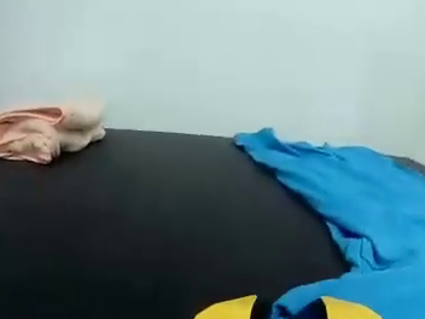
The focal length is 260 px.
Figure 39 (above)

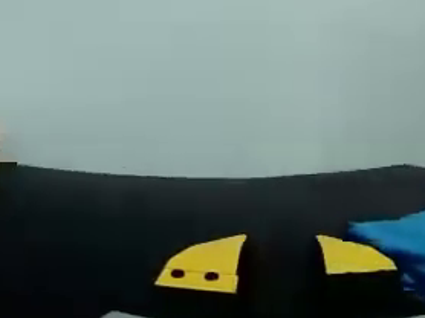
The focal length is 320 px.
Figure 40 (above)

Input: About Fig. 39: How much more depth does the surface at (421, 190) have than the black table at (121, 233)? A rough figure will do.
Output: 162 mm
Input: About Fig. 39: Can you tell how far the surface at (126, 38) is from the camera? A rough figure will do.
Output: 462 mm
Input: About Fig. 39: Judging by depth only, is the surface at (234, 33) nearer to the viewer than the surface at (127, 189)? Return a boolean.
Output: False
